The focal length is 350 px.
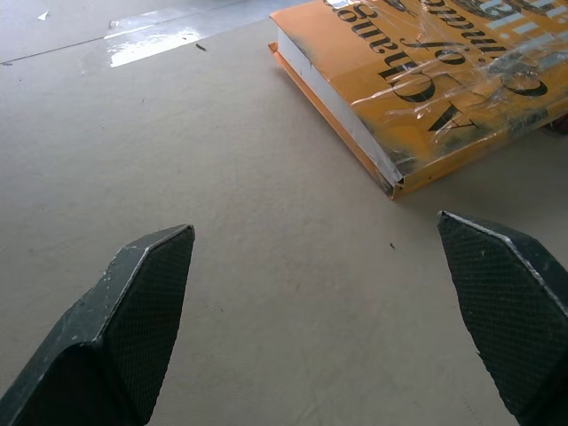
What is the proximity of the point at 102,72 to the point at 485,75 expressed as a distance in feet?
0.759

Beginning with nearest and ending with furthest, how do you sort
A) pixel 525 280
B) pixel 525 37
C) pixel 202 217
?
pixel 525 280 < pixel 202 217 < pixel 525 37

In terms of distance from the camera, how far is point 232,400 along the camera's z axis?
11.7 cm

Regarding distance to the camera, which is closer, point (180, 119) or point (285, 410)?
point (285, 410)

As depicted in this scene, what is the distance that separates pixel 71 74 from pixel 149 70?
48 mm

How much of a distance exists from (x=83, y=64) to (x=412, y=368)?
0.254 meters

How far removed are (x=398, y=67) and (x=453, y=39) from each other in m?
0.049

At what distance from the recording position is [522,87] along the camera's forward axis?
7.50 inches

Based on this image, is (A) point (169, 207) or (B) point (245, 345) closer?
(B) point (245, 345)

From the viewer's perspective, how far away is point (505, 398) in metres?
0.069

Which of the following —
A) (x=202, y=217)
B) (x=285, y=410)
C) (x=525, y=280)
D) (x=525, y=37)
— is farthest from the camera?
(x=525, y=37)

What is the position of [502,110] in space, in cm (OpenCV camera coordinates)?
(11.4, -5.5, 18.1)

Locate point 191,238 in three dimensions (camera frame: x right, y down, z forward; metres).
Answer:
(-0.027, 0.007, 0.101)

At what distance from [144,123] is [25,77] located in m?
0.089

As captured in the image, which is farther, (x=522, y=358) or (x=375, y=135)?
(x=375, y=135)

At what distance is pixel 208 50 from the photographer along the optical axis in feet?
0.783

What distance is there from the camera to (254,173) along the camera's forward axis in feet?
0.584

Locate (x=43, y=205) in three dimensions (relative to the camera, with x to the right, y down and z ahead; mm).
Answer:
(-111, -4, 160)

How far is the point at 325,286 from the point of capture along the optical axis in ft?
0.473

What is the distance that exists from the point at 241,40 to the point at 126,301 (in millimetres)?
232

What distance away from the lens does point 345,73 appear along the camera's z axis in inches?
7.50

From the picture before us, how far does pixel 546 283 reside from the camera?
6.2 cm

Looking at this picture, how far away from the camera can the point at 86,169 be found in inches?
6.84
